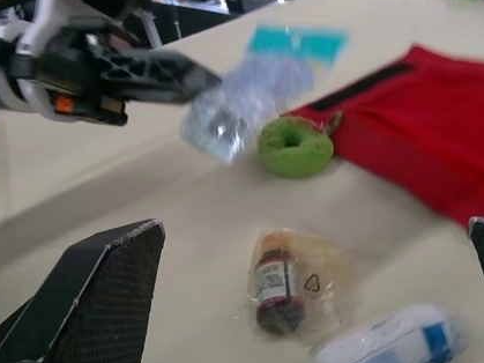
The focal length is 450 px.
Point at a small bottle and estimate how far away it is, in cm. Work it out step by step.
Pixel: (280, 302)
Edge pixels: (256, 284), (301, 282)
Apparent span = √((301 - 256)² + (284 - 282)²) = 45 px
Real span ≈ 2.5 cm
Depth = focal length × real span / apparent span = 450 × 2.5 / 45 = 25.0 cm
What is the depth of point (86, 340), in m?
0.064
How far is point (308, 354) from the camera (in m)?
0.234
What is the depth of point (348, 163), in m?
0.361
